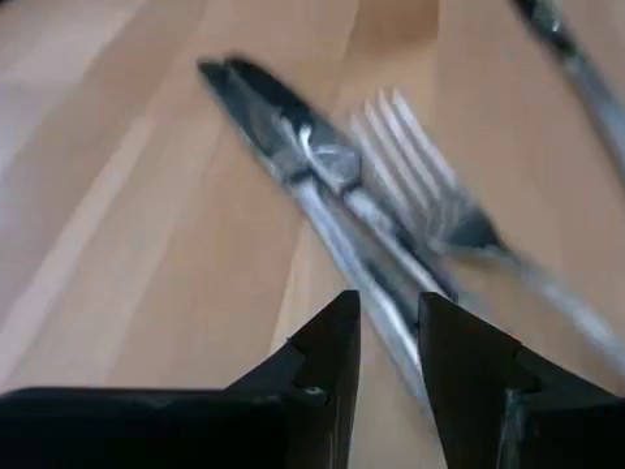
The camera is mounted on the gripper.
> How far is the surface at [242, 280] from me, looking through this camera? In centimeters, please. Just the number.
14.6
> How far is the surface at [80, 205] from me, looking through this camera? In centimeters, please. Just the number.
17.6
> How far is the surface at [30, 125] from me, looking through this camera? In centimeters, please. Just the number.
21.1
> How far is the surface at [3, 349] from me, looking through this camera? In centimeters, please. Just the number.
14.1
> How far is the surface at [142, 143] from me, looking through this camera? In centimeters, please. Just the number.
19.5
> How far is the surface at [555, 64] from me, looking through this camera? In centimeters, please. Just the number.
20.0
